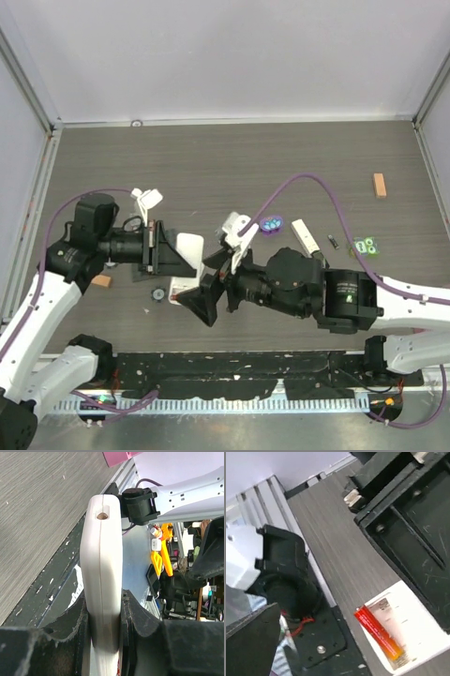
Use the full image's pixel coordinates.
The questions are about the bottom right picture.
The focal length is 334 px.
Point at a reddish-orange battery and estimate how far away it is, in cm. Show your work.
Position in the image: (381, 634)
Edges: (357, 610), (399, 658)
Apparent span = sqrt((399 - 357)^2 + (658 - 610)^2) = 64 px
Physical span ≈ 4.2 cm
Depth = focal length * physical span / apparent span = 334 * 4.2 / 64 = 21.9 cm
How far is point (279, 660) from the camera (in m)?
0.485
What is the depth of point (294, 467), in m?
0.694
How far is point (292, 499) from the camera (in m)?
0.640
